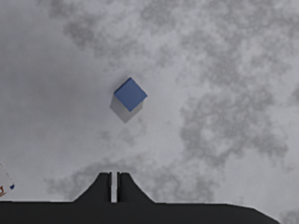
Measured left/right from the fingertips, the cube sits 0.012 metres right.
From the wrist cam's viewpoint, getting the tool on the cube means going up.
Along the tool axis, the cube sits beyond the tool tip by 0.116 metres.
